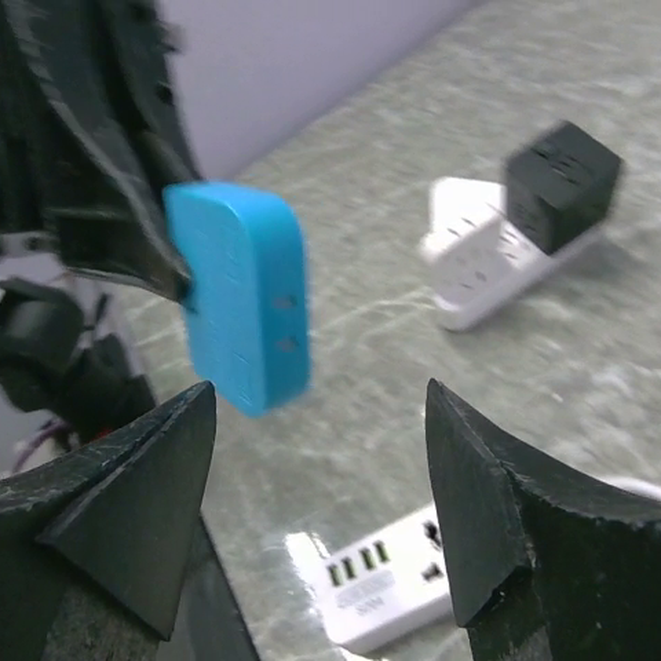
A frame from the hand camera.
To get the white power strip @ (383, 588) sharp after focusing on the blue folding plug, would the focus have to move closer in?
no
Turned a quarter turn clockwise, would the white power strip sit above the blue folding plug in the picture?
no
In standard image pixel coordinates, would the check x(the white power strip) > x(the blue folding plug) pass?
yes
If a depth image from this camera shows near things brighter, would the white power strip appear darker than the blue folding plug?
yes
